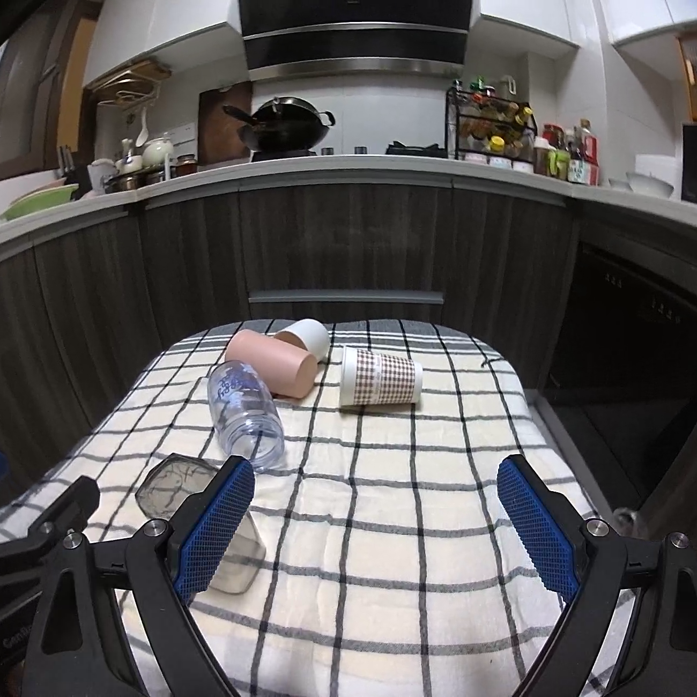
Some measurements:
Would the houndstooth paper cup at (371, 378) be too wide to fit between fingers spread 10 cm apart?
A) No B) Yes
A) No
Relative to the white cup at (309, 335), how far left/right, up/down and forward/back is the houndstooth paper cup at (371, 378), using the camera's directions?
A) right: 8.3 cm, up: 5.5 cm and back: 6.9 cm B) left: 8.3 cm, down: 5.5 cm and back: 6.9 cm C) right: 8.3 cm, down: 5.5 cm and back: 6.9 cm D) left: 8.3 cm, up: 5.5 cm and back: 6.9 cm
C) right: 8.3 cm, down: 5.5 cm and back: 6.9 cm
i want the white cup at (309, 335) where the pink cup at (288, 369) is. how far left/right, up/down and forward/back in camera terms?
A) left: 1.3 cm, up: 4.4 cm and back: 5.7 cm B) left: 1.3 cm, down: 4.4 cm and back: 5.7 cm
B) left: 1.3 cm, down: 4.4 cm and back: 5.7 cm
